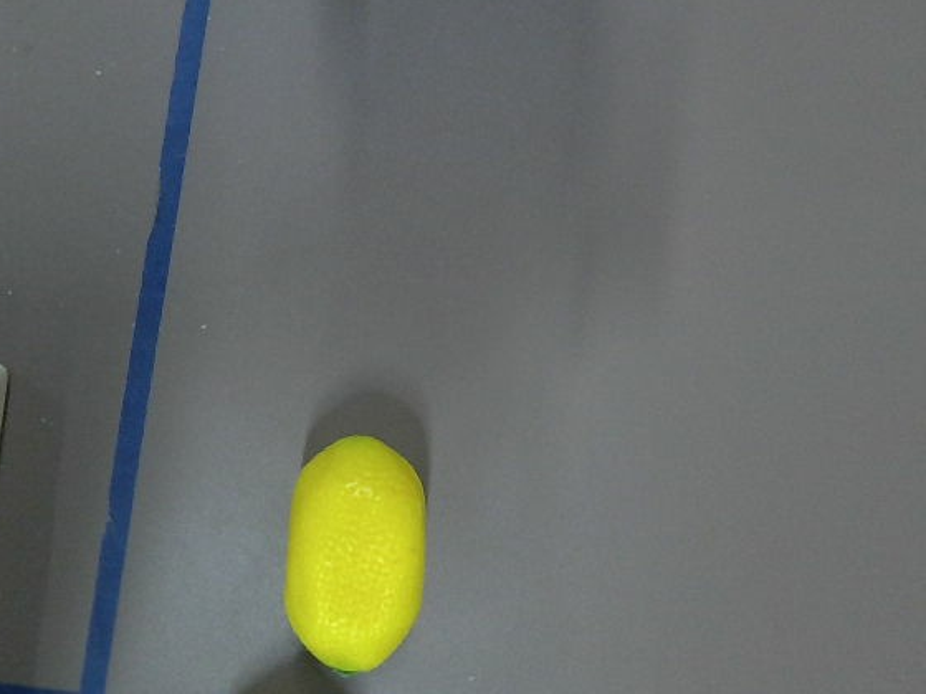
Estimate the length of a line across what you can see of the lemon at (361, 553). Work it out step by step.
Physical size: about 4.9 cm
Edges: (288, 549), (423, 558)
Apparent size = sqrt((423 - 288)^2 + (558 - 549)^2) = 135 px
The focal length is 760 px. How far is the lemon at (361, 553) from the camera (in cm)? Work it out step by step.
Depth = focal length * physical size / apparent size = 760 * 4.9 / 135 = 27.6 cm
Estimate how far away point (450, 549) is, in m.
0.313
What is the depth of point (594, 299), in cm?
31.4
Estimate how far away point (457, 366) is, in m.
0.312
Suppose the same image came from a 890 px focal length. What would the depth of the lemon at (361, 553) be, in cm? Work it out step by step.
Depth = focal length * physical size / apparent size = 890 * 4.9 / 135 = 32.3 cm
